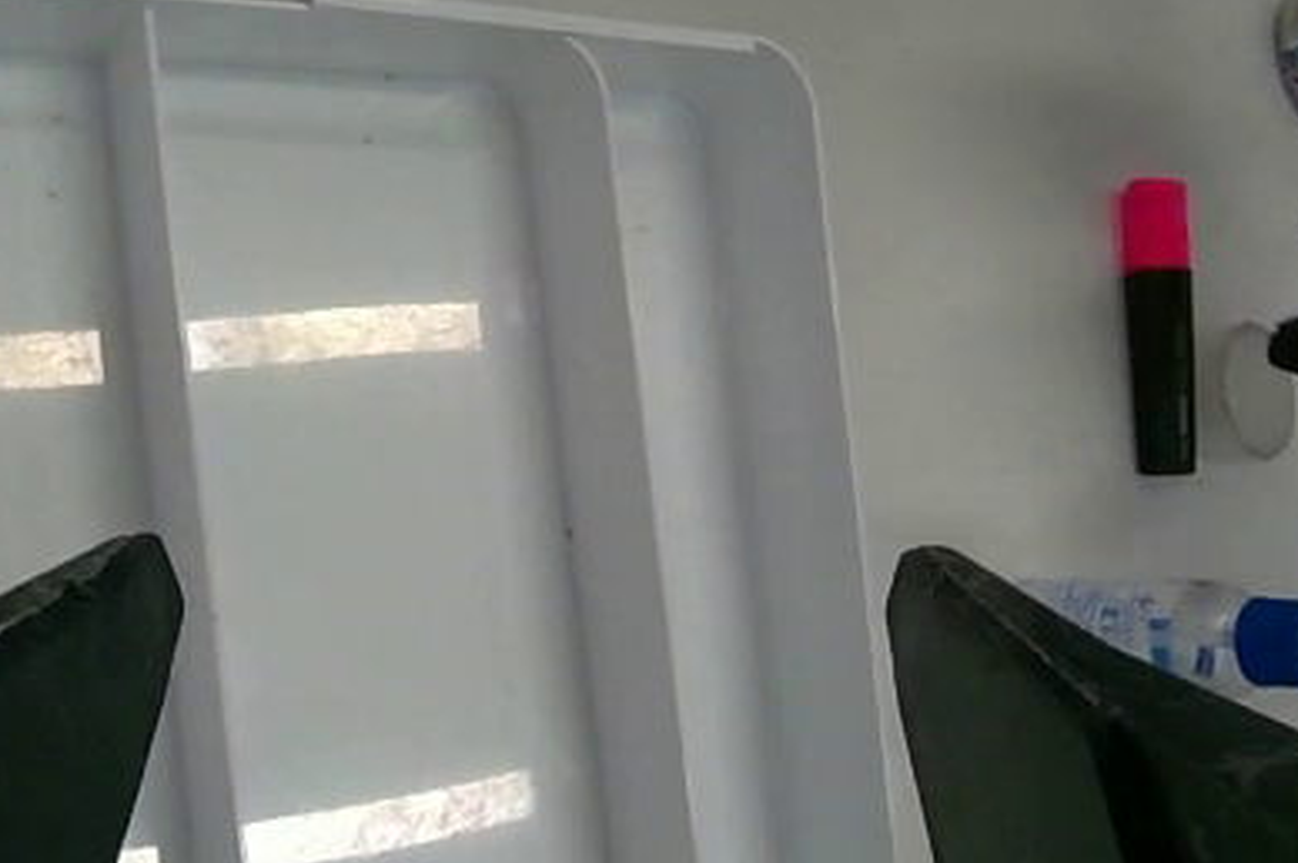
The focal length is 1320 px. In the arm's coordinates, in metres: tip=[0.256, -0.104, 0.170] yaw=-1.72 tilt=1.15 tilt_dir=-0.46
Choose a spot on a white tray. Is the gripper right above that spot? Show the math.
White tray: at (416, 309)
Spot straight below the gripper: (152, 605)
Offset right in the picture ≈ 0.058 m
Offset up in the picture ≈ 0.071 m
Picture right, in the arm's axes = (cos(yaw), sin(yaw)) = (cos(-1.72), sin(-1.72)) = (-0.149, -0.989)
Picture up, in the arm's axes = (-sin(yaw), cos(yaw)) = (0.989, -0.149)
Move = offset right × picture right + offset up × picture up = 0.058 × (-0.149, -0.989) + 0.071 × (0.989, -0.149) = (0.062, -0.068) m
New position = tip + move = (0.256, -0.104) + (0.062, -0.068) = (0.318, -0.172) m
Distance to move = √(0.062² + (-0.068)²) = 0.092 m
Lined up (within 0.02 m)? 0.092 ≥ 0.02, so no
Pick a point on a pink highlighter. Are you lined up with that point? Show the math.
Pink highlighter: at (1152, 202)
Spot straight below the gripper: (152, 605)
Offset right in the picture ≈ 0.335 m
Offset up in the picture ≈ 0.147 m
Picture right, in the arm's axes = (cos(yaw), sin(yaw)) = (cos(-1.72), sin(-1.72)) = (-0.149, -0.989)
Picture up, in the arm's axes = (-sin(yaw), cos(yaw)) = (0.989, -0.149)
Move = offset right × picture right + offset up × picture up = 0.335 × (-0.149, -0.989) + 0.147 × (0.989, -0.149) = (0.095, -0.353) m
New position = tip + move = (0.256, -0.104) + (0.095, -0.353) = (0.351, -0.457) m
Distance to move = √(0.095² + (-0.353)²) = 0.366 m
Lined up (within 0.02 m)? 0.366 ≥ 0.02, so no
